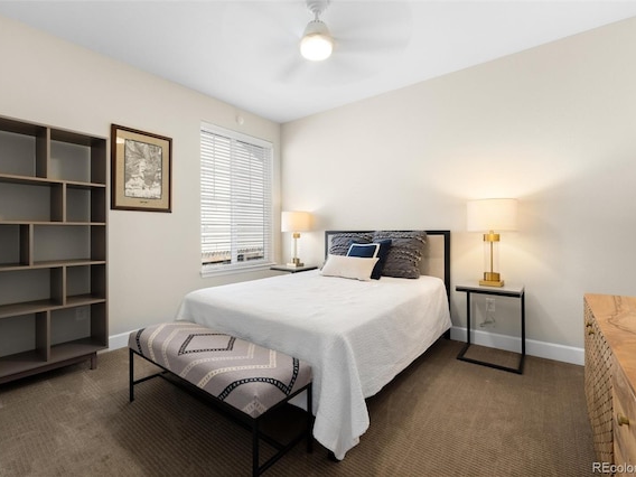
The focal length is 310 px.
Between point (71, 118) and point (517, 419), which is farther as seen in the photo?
point (71, 118)

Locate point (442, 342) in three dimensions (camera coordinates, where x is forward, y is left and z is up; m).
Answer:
(3.20, -1.25, -1.05)

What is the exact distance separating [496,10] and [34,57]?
3593 mm

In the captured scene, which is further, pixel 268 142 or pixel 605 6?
pixel 268 142

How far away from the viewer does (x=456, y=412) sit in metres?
1.96

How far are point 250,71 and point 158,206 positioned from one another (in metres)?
1.69

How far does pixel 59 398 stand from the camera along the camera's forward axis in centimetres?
203

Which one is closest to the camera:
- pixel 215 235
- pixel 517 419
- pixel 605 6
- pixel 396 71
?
pixel 517 419

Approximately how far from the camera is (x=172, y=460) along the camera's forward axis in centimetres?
151

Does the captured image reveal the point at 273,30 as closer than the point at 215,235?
Yes

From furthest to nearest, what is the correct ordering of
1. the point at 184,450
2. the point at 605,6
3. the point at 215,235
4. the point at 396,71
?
the point at 215,235 → the point at 396,71 → the point at 605,6 → the point at 184,450

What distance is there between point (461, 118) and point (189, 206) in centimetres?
306

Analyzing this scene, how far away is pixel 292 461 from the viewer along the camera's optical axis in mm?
1529

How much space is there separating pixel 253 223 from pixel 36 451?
319 cm

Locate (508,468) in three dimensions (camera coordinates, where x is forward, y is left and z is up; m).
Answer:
(1.50, -0.90, -1.08)

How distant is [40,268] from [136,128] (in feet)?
5.13

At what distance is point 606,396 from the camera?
1208 mm

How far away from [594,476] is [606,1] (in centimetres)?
298

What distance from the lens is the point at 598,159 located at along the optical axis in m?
2.59

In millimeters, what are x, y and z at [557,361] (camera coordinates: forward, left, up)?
(2734, -2029, -1044)

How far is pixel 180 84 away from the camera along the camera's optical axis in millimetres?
3389

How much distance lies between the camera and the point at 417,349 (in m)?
2.34

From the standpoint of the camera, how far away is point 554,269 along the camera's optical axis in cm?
278
